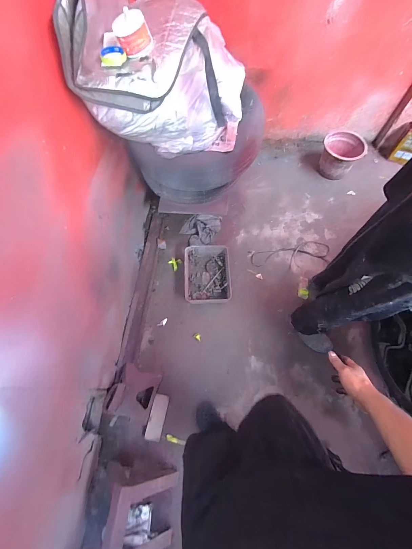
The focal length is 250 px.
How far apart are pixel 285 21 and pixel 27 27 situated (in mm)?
1330

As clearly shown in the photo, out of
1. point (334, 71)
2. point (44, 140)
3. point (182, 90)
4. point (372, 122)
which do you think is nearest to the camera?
point (44, 140)

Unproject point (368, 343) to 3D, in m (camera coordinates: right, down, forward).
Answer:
(0.840, 0.356, 1.312)

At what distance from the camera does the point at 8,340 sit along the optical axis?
64.0cm

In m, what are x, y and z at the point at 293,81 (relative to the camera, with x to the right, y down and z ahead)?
(0.546, -1.202, 1.577)

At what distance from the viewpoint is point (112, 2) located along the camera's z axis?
2.902ft

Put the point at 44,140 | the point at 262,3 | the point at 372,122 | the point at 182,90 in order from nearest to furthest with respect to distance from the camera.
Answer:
the point at 44,140 < the point at 182,90 < the point at 262,3 < the point at 372,122

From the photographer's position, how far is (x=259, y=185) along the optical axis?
1674 mm

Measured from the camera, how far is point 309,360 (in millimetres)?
1295

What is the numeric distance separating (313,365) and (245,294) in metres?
0.512

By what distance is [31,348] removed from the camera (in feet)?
2.384

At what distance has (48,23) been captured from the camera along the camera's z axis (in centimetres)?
68.7

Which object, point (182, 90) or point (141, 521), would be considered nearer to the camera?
point (182, 90)

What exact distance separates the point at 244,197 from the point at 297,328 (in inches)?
35.20

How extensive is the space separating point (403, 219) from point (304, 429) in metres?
0.538

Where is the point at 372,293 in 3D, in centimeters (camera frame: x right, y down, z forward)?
(51.8, 6.1, 79.0)

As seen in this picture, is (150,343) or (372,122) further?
(372,122)

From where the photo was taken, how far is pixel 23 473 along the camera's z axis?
2.306 ft

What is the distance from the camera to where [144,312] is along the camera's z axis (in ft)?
4.772

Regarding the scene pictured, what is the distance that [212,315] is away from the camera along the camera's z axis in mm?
1431

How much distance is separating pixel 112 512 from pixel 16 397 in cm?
55.8

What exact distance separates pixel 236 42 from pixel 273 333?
1645 mm
